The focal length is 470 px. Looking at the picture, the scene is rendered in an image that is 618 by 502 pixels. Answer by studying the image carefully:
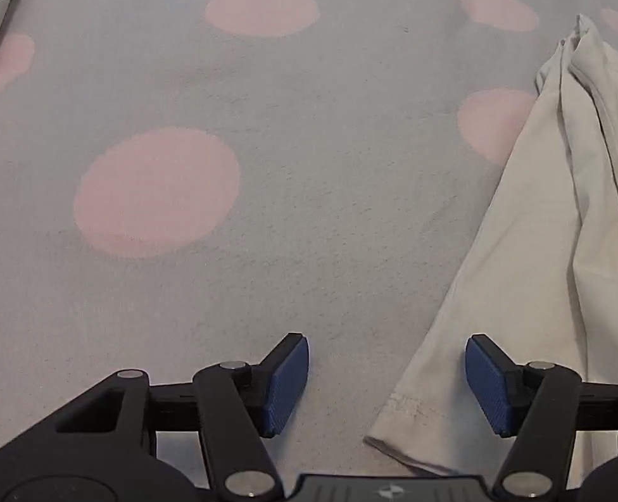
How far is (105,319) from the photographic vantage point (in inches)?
6.29

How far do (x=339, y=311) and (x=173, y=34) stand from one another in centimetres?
19.2

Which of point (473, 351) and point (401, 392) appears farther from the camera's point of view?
point (401, 392)

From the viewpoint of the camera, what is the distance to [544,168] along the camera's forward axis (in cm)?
21.4

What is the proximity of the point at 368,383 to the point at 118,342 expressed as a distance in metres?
0.09

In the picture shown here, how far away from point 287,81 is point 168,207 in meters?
0.09

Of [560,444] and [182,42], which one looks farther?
[182,42]

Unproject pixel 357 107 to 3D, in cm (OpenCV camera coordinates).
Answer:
(2.3, -7.1, 22.7)

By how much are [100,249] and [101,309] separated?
0.03 m

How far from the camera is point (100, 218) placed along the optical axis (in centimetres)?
18.1

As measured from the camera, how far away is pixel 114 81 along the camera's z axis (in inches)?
8.89

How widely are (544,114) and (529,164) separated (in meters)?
0.04

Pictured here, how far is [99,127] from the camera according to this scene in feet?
0.68

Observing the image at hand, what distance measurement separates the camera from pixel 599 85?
241 mm

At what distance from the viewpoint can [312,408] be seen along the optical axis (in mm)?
150

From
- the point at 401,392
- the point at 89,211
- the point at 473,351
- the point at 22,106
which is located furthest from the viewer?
the point at 22,106

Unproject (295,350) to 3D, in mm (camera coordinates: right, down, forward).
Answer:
(-4, 28, 134)

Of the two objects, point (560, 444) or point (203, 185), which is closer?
point (560, 444)

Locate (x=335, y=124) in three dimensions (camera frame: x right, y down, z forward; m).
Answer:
(0.012, -0.060, 0.220)

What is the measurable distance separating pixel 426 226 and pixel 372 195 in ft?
0.09

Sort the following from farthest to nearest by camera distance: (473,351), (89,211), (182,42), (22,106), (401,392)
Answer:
(182,42), (22,106), (89,211), (401,392), (473,351)

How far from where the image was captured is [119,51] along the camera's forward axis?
0.24 meters

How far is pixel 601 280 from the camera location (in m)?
0.17
